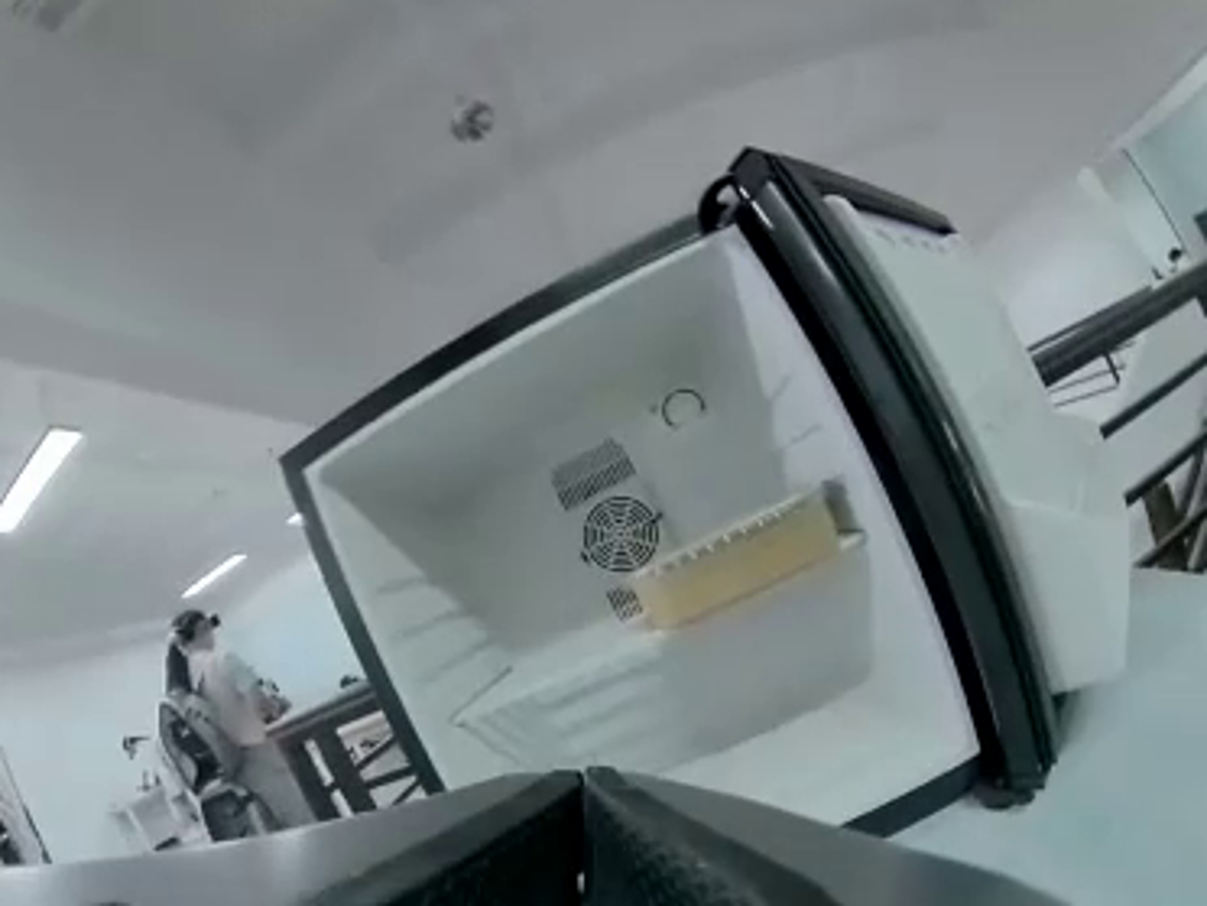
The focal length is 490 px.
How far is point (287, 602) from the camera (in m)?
4.173
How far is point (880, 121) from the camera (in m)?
2.618
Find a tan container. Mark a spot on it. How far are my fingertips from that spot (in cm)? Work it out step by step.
Where the fingertips would meet: at (558, 758), depth ≈ 10.7 cm
Tan container: at (744, 556), depth ≈ 32.1 cm
Forward = object depth - fingertip depth = 32.1 - 10.7 = 21.4 cm
Right of the fingertips ≈ 11.2 cm
Down from the fingertips ≈ -3.4 cm
Distance = √(forward² + right² + down²) = √(21.4² + 11.2² + (-3.4)²) = 24.4 cm
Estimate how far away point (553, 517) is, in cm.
52.1
